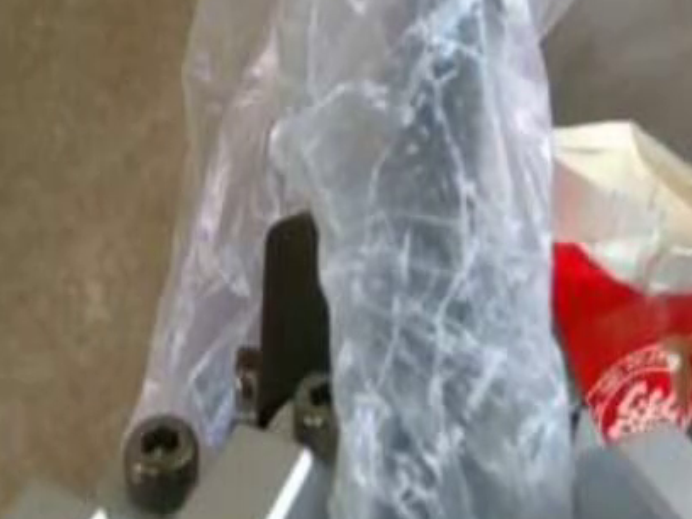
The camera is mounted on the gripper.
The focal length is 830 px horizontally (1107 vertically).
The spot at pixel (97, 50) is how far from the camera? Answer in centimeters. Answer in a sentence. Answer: The distance from the camera to the spot at pixel (97, 50) is 59.2 cm.
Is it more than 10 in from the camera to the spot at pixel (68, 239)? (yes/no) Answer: Yes.
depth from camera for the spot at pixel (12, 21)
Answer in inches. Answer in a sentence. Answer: Seen from the camera, the spot at pixel (12, 21) lies at a depth of 23.0 in.
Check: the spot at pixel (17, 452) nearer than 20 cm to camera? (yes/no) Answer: No.
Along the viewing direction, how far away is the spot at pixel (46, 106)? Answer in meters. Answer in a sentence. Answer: The spot at pixel (46, 106) is at a depth of 0.567 m.
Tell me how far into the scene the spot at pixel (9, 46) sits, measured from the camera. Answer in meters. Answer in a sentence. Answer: Relative to the camera, the spot at pixel (9, 46) sits at a depth of 0.576 m.
